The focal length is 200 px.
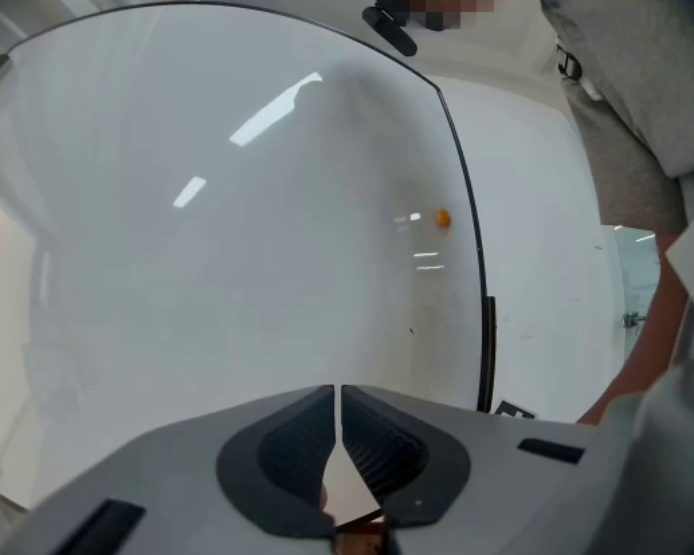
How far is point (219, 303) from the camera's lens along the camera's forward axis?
0.152 metres

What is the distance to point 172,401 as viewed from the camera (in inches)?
4.74

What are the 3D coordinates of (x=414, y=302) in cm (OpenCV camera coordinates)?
(8.8, 3.2, 25.5)

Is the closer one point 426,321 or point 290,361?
point 290,361

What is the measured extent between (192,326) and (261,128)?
21.2 centimetres

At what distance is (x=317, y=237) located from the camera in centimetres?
20.1

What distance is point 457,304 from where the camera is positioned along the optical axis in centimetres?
30.4

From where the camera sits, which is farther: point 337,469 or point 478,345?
point 478,345

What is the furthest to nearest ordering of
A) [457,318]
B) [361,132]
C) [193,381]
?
1. [457,318]
2. [361,132]
3. [193,381]

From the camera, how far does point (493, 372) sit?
340mm

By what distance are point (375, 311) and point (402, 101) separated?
404 mm

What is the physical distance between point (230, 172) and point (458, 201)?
0.373 m

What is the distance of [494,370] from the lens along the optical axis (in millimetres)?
342

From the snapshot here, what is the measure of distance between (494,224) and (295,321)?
17.87 inches

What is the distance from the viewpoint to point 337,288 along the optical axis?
20.6 centimetres

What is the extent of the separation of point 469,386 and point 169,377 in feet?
1.424

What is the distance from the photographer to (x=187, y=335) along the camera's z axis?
136mm

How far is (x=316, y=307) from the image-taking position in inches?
7.56

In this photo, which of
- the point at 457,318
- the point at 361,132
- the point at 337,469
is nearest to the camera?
the point at 337,469

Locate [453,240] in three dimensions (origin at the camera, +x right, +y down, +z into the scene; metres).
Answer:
(0.179, -0.063, 0.317)

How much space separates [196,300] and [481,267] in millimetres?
443

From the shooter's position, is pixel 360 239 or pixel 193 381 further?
pixel 360 239

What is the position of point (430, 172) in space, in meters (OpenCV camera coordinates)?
(0.143, -0.183, 0.315)
